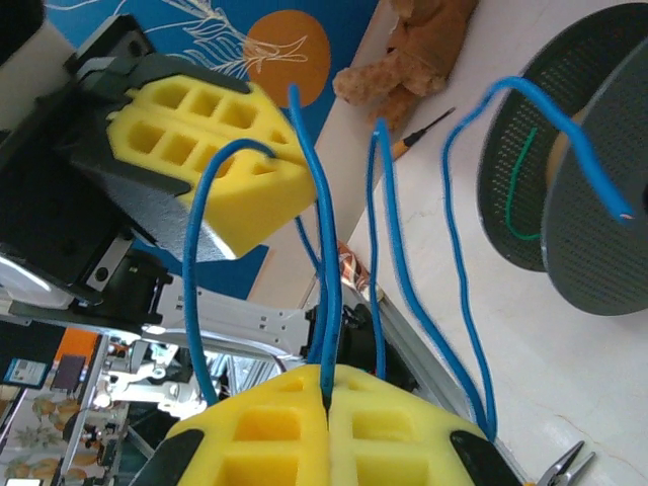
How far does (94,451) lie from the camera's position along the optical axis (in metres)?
3.30

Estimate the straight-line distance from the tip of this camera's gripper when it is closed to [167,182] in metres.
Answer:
0.07

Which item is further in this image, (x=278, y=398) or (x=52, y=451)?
(x=52, y=451)

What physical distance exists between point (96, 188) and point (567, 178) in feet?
0.75

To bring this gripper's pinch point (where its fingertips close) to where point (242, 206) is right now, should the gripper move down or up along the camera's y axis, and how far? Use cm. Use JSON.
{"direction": "up", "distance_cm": 4.5}

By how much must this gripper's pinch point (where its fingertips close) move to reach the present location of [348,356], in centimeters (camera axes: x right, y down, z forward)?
(3.7, 12.9, 47.2)

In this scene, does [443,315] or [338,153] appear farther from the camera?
[338,153]

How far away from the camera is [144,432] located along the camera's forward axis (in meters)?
3.48

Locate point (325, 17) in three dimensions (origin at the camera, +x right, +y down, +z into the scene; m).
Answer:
(0.006, -0.393, 0.689)

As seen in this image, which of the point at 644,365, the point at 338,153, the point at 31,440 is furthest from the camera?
the point at 31,440

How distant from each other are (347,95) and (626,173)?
19.97 inches

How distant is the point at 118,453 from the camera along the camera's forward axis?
3294 millimetres

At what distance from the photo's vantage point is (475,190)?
0.54 m

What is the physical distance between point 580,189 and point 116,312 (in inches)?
16.94

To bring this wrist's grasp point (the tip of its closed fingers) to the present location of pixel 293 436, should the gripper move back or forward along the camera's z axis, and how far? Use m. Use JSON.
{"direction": "back", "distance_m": 0.023}

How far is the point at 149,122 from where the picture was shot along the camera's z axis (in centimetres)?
12.3

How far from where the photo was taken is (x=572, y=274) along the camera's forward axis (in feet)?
0.82

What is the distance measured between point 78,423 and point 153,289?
71.7cm

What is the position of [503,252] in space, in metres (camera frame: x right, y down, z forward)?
(0.143, 0.008, 0.312)

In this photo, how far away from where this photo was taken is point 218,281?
2.782ft

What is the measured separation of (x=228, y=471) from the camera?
60 mm

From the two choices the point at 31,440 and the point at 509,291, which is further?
the point at 31,440

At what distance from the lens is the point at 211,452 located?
0.192 ft

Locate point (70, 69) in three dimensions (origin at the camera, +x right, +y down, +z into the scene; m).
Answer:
(-0.090, -0.062, 0.140)

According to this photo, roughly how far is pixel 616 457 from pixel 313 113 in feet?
2.14

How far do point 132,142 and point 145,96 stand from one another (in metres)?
0.02

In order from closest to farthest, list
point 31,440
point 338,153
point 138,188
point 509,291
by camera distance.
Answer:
point 138,188, point 509,291, point 338,153, point 31,440
